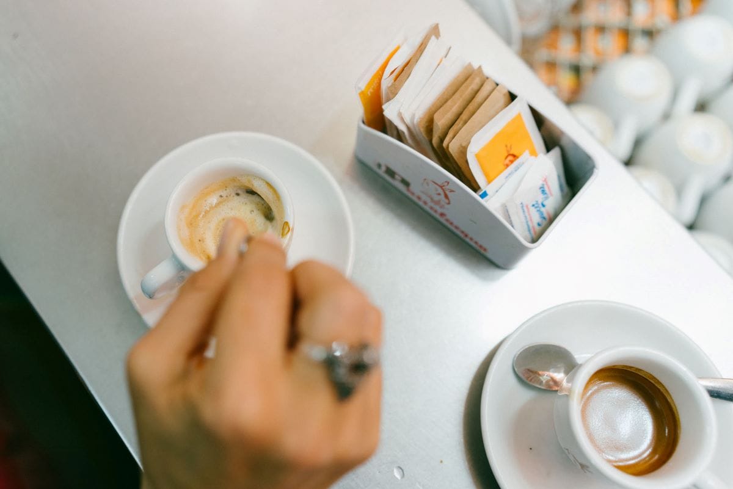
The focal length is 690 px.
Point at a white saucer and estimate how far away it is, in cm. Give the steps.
Pixel: (267, 150)
Opposite edges: (120, 229), (341, 191)
Apparent size = √((341 - 120)² + (229 - 191)²) = 224 px
Real size ≈ 11.7 cm
Depth = focal length × real size / apparent size = 690 × 11.7 / 224 = 36.0 cm
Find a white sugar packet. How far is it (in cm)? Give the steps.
Pixel: (415, 83)
Opposite edges: (392, 124), (440, 39)
Apparent size = √((440 - 392)² + (124 - 39)²) = 98 px
Real size ≈ 4.6 cm
Depth = focal length × real size / apparent size = 690 × 4.6 / 98 = 32.4 cm
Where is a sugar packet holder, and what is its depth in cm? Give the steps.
Pixel: (465, 199)
Opposite edges: (357, 157), (575, 203)
Apparent size = √((575 - 357)² + (203 - 157)²) = 223 px
Real size ≈ 11.3 cm
Depth = focal length × real size / apparent size = 690 × 11.3 / 223 = 35.0 cm
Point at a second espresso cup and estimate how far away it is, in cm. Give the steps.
Pixel: (194, 195)
Opposite edges: (140, 285), (269, 170)
Apparent size = √((269 - 140)² + (285 - 170)²) = 173 px
Real size ≈ 8.0 cm
Depth = focal length × real size / apparent size = 690 × 8.0 / 173 = 31.9 cm
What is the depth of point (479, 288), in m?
0.38
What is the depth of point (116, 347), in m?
0.36
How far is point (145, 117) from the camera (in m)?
0.39
